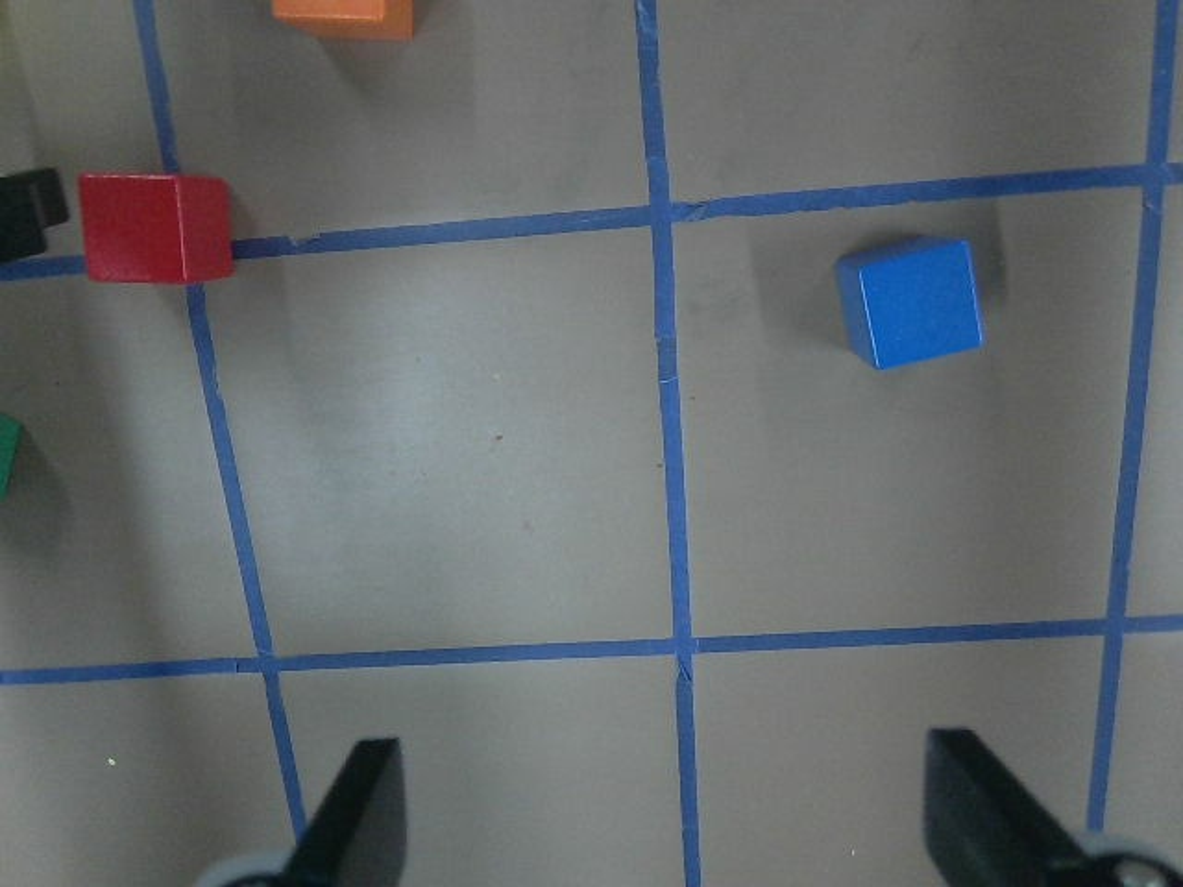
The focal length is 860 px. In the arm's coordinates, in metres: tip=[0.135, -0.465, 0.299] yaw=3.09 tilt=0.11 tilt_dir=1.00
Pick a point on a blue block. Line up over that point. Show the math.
Blue block: at (910, 294)
Going straight down, the gripper lands at: (653, 438)
Gap right in the picture ≈ 0.115 m
Gap up in the picture ≈ 0.075 m
Picture right, in the arm's axes = (cos(yaw), sin(yaw)) = (cos(3.09), sin(3.09)) = (-0.999, 0.052)
Picture up, in the arm's axes = (-sin(yaw), cos(yaw)) = (-0.052, -0.999)
Move = gap right × picture right + gap up × picture up = 0.115 × (-0.999, 0.052) + 0.075 × (-0.052, -0.999) = (-0.119, -0.069) m
Target = tip + move = (0.135, -0.465) + (-0.119, -0.069) = (0.016, -0.534) m
Distance to move = √((-0.119)² + (-0.069)²) = 0.138 m
Lined up already (within 0.02 m)? 0.138 ≥ 0.02, so no
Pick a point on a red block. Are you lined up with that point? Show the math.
Red block: at (154, 230)
Going straight down, the gripper lands at: (653, 438)
Gap right in the picture ≈ -0.228 m
Gap up in the picture ≈ 0.113 m
Picture right, in the arm's axes = (cos(yaw), sin(yaw)) = (cos(3.09), sin(3.09)) = (-0.999, 0.052)
Picture up, in the arm's axes = (-sin(yaw), cos(yaw)) = (-0.052, -0.999)
Move = gap right × picture right + gap up × picture up = -0.228 × (-0.999, 0.052) + 0.113 × (-0.052, -0.999) = (0.222, -0.125) m
Target = tip + move = (0.135, -0.465) + (0.222, -0.125) = (0.357, -0.590) m
Distance to move = √(0.222² + (-0.125)²) = 0.255 m
Lined up (within 0.02 m)? 0.255 ≥ 0.02, so no
